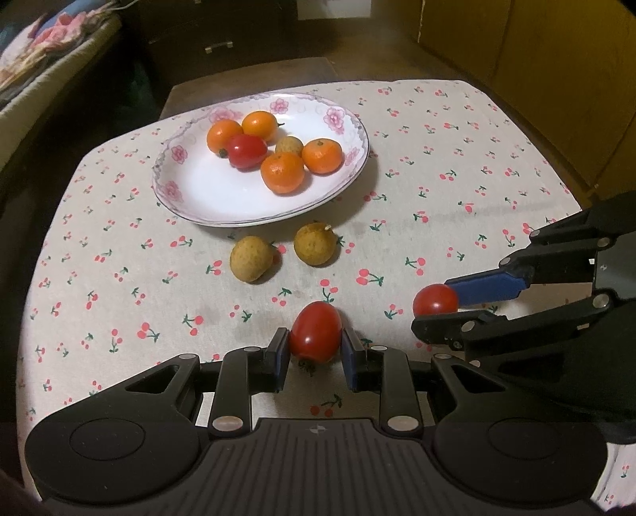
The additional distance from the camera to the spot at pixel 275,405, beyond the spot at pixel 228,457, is 4.4 in.
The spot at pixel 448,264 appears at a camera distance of 8.1 in.
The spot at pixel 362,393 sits 6.5 in from the camera.
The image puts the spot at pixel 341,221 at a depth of 8.9 in.
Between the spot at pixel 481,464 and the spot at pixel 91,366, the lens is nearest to the spot at pixel 481,464.
